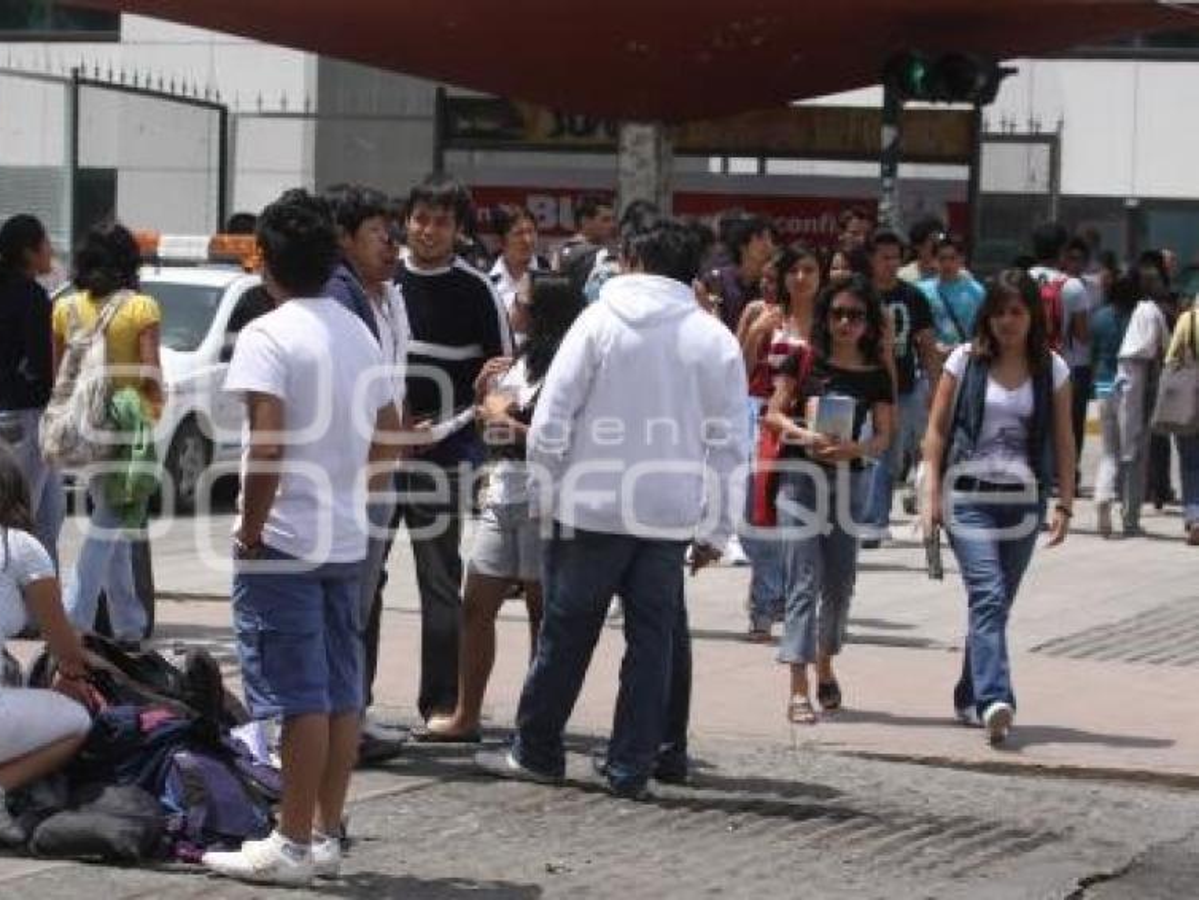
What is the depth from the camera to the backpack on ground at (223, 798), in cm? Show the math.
Opposite edges: (161, 802), (272, 802)
True span parallel to the image plane ≈ 31.4 cm
Span in the image = 272 - 161 = 111 px
Focal length ≈ 2860 px
Distance from the camera = focal length × true span / span in the image = 2860 × 31.4 / 111 = 809.0 cm
